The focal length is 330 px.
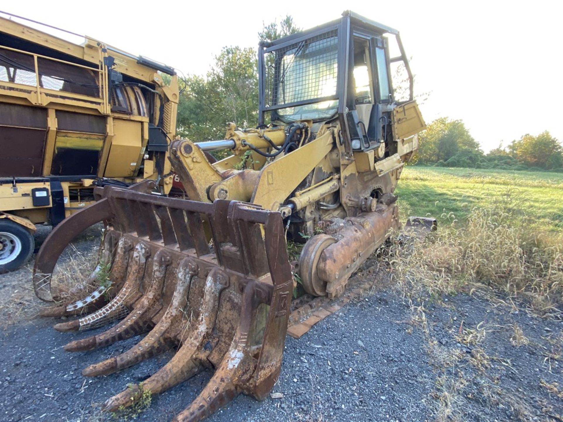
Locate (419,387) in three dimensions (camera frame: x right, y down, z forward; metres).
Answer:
(1.00, 1.28, 2.38)

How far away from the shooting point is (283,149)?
3.98 m

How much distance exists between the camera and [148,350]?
8.06ft

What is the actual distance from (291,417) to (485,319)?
240 cm

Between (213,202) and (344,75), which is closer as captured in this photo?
(213,202)

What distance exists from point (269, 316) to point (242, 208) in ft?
2.40

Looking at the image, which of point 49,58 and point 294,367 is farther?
point 49,58

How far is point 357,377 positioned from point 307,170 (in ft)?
6.83

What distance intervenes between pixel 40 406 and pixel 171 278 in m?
1.21

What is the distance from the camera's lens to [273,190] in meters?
3.25

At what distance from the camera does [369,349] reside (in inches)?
112

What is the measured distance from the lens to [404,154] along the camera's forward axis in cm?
520

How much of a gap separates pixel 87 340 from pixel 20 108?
4100 millimetres

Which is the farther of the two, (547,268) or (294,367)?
(547,268)

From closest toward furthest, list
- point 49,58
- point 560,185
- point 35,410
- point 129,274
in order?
point 35,410 → point 129,274 → point 49,58 → point 560,185

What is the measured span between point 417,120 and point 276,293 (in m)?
3.89

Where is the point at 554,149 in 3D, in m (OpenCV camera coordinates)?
(26.47, -5.96, 31.98)

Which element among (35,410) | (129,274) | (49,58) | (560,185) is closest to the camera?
(35,410)

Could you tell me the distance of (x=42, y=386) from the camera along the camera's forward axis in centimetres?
237

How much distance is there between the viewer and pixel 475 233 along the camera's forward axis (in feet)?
16.1

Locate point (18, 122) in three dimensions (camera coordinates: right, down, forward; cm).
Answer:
(-382, -128, 479)

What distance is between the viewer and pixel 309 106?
4379mm

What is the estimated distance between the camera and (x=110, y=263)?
3.52 m
